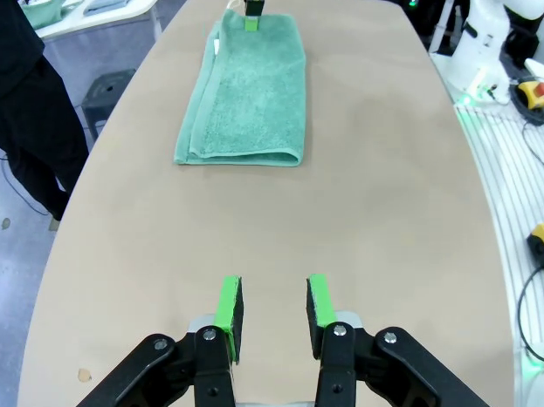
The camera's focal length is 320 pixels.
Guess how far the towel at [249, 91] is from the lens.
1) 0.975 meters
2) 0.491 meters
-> 2
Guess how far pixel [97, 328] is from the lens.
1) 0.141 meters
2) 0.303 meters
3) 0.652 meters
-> 2
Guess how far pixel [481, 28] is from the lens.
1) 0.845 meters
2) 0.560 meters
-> 2
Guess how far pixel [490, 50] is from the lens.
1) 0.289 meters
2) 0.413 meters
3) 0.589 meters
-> 3
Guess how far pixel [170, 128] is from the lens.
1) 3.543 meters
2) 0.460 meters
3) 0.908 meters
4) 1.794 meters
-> 2
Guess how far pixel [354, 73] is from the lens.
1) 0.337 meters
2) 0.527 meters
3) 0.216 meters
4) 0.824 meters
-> 2
